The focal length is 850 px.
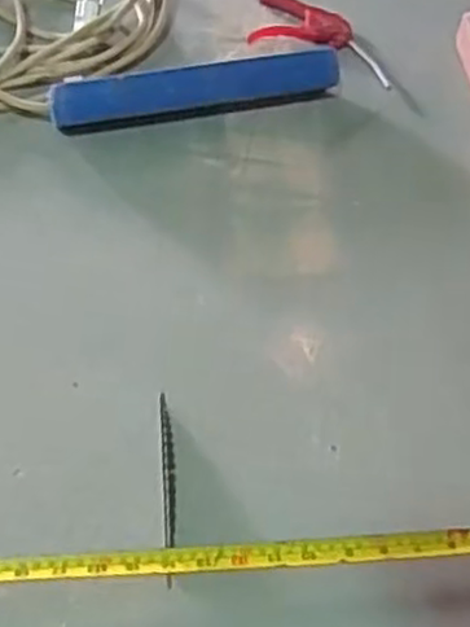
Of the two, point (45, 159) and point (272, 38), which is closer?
point (45, 159)

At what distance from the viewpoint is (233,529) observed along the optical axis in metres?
0.651

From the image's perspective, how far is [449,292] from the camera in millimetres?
780

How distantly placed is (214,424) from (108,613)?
16.6 cm

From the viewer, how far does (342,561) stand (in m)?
0.634

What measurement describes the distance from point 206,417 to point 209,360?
2.06 inches

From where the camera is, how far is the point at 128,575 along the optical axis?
612mm

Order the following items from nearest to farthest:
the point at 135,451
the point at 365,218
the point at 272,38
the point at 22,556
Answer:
the point at 22,556 < the point at 135,451 < the point at 365,218 < the point at 272,38

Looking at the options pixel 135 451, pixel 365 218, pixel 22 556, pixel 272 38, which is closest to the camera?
pixel 22 556

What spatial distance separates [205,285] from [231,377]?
0.095m

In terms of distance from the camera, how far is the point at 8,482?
2.146 ft

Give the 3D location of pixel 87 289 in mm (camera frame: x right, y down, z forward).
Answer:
(-133, -22, 761)

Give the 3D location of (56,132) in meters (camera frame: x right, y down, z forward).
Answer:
(-0.188, -0.189, 0.873)

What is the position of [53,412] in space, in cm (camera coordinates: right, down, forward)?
(-14.7, 8.0, 69.0)

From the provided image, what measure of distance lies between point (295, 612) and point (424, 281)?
321mm

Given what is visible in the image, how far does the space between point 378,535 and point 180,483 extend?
15.1 cm

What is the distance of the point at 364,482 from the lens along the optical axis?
686 millimetres

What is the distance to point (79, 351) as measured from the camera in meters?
0.723

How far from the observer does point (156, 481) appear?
0.666m

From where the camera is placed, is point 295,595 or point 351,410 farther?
point 351,410

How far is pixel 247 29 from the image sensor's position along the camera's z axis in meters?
0.984

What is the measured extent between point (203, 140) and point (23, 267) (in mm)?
240
